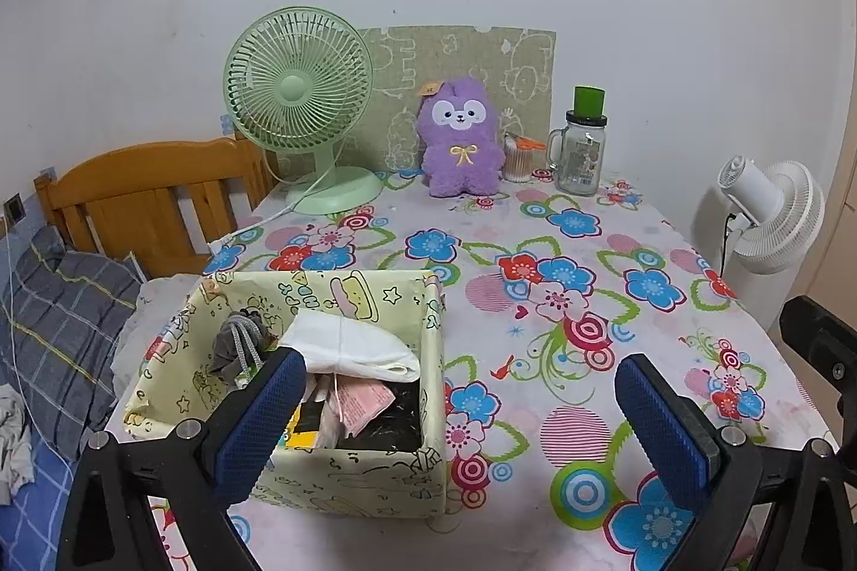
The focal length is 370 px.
Query: Is the folded white cloth near (352, 345) farther from the camera or closer to it than the green lid near (590, 102)?
Result: Closer.
Query: Find the fluffy purple plush animal near (459, 136) in the image. Is the drawstring near (239, 342) to the right or left of it?
Result: Left.
Query: in the image, relative to the fluffy purple plush animal near (459, 136), is the mint-green desk fan near (300, 106) left or right?
Result: Left.
Query: Does the fluffy purple plush animal near (459, 136) measure narrower than 9 centimetres?
Result: No.
Query: Which direction, right or left, gets the green lid near (590, 102) over to the mint-green desk fan near (300, 106)?
Result: Left.
Query: If someone slid the fluffy purple plush animal near (459, 136) over to the drawstring near (239, 342), would it travel up or down in the frame?
Result: Down.
Query: Image-space vertical direction needed to move the folded white cloth near (352, 345) onto the mint-green desk fan near (300, 106): up or down?
Result: Up.
